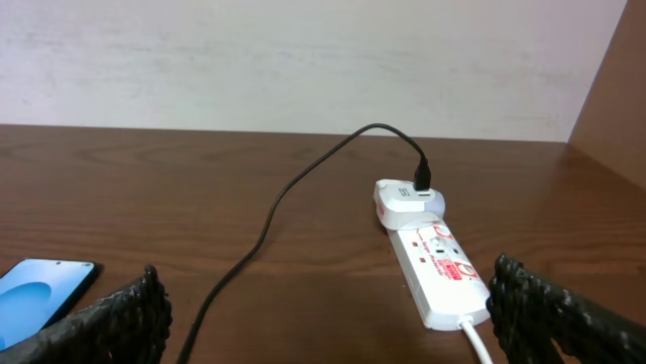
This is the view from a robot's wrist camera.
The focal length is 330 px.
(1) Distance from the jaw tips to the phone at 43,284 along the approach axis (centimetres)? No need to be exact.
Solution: Looks like 15 centimetres.
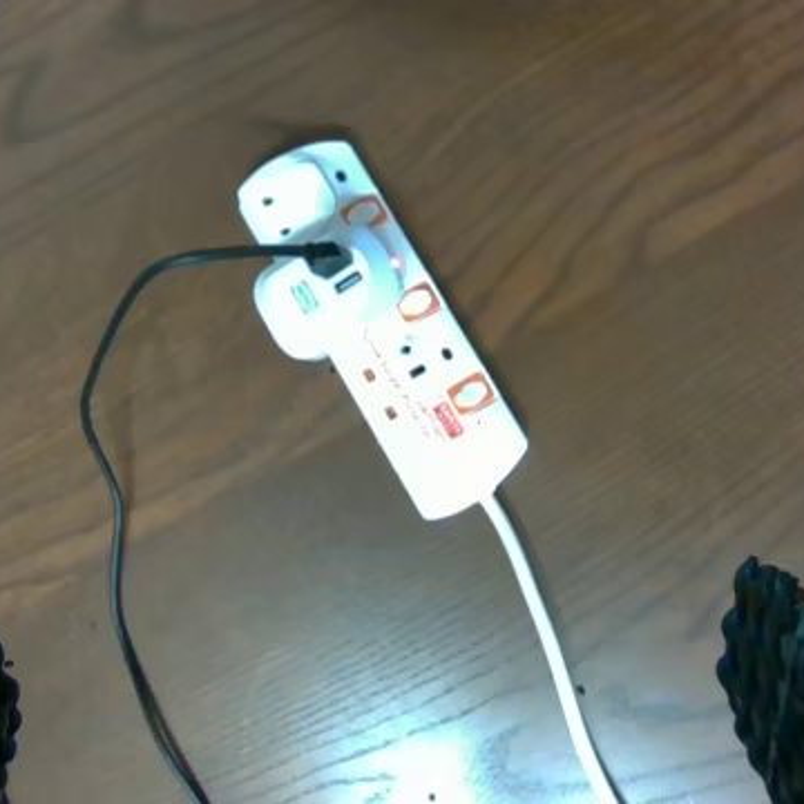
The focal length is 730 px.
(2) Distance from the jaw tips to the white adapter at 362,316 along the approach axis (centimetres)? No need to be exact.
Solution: Looks like 26 centimetres.
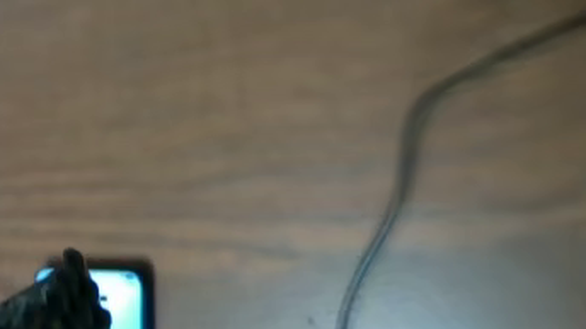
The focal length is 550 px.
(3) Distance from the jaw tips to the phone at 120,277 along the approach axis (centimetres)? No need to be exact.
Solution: Looks like 17 centimetres.
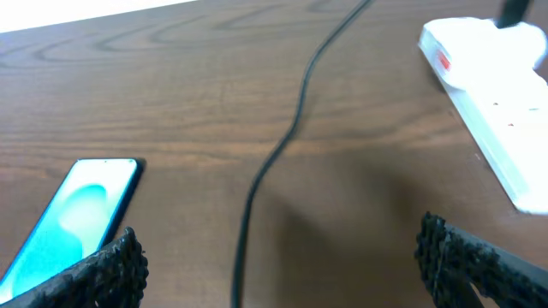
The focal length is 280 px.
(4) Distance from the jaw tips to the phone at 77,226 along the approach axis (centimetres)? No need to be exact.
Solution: Looks like 11 centimetres.
